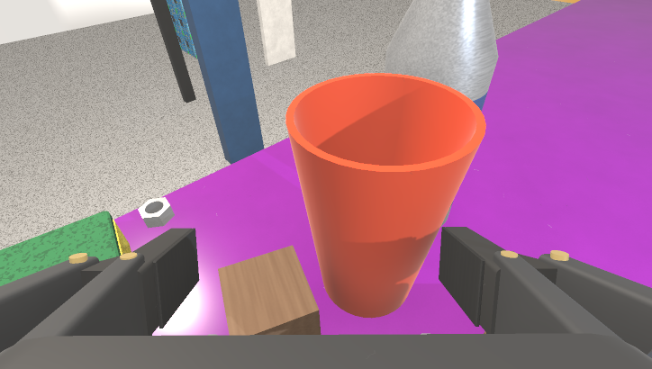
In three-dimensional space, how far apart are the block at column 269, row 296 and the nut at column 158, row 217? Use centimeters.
12.2cm
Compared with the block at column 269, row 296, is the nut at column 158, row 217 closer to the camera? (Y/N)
N
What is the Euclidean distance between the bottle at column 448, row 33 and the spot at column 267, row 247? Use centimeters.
15.6cm
